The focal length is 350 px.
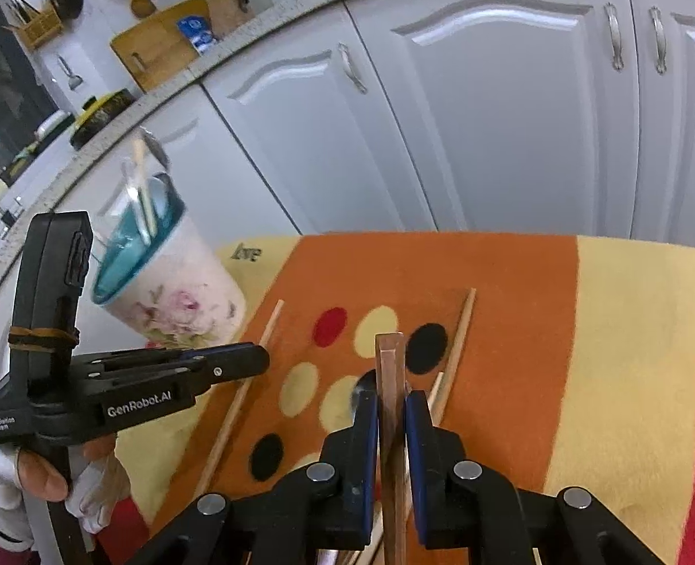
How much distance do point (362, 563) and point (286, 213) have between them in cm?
98.7

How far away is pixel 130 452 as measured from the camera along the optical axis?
276mm

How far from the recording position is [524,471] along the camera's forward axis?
0.458 feet

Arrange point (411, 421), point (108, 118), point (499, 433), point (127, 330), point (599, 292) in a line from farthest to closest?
point (108, 118), point (127, 330), point (599, 292), point (499, 433), point (411, 421)

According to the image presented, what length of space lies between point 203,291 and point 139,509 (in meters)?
0.206

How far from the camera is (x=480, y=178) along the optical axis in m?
0.644

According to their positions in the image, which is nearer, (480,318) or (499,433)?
(499,433)

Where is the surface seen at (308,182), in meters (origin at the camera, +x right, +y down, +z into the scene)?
(-0.103, -0.259, 0.888)

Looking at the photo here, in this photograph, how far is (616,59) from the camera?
0.324 m

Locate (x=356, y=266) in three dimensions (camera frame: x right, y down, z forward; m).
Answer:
(0.008, -0.014, 0.299)

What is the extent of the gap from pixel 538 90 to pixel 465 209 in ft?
1.064

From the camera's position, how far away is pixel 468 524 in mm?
58

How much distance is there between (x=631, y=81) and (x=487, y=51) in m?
0.230

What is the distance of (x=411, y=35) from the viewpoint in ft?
1.543

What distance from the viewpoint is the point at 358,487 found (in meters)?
0.070

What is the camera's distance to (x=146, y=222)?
306 millimetres

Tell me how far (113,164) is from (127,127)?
0.083 meters

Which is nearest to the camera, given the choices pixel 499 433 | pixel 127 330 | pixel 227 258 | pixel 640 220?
pixel 499 433

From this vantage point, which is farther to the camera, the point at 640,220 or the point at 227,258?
the point at 640,220

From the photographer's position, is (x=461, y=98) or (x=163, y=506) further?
(x=461, y=98)

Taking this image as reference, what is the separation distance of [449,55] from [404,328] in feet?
1.582

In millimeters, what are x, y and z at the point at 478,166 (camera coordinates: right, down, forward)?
(246, -227, 623)

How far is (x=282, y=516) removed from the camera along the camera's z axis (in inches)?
2.34
